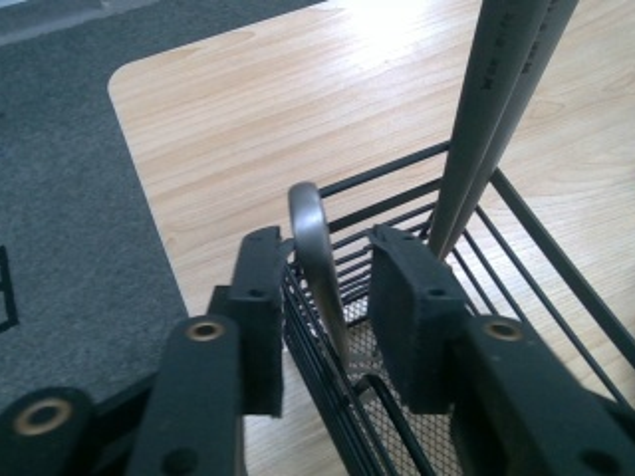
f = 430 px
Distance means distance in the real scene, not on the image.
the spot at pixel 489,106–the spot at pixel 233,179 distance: 21.2 cm
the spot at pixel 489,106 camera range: 11.4 cm
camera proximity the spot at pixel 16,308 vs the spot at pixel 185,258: the spot at pixel 185,258
